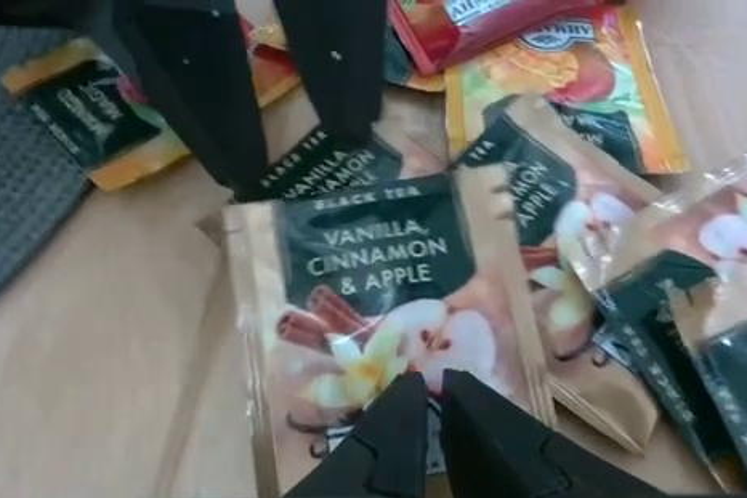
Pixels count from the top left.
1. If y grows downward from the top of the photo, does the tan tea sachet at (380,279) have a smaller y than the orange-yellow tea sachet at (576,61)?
No
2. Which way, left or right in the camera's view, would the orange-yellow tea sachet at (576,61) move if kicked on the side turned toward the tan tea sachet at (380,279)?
Right
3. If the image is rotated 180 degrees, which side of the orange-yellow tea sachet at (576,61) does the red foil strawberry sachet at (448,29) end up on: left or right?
Right
